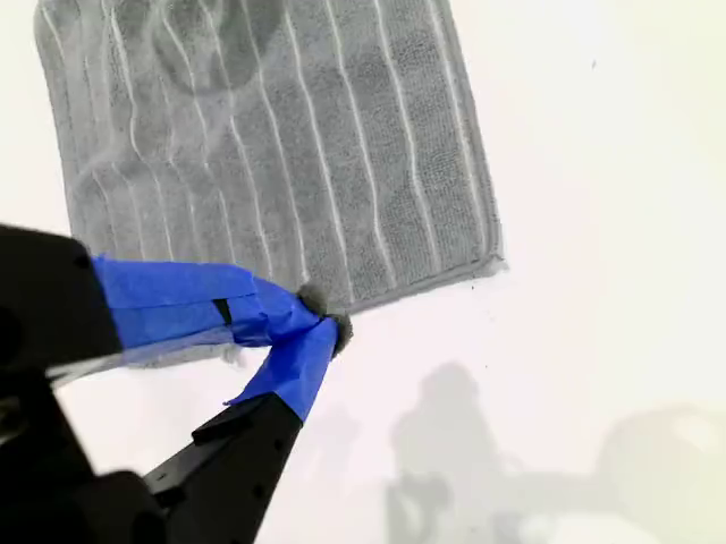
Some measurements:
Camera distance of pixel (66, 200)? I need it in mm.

About 413 millimeters.

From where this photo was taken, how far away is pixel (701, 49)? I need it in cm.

Looks like 19.4 centimeters.

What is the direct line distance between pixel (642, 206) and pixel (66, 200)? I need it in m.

0.409 meters or so.

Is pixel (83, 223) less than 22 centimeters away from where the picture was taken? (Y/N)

N

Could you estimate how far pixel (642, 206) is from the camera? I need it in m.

It's about 0.204 meters away.

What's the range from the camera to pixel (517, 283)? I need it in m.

Depth: 0.228 meters.

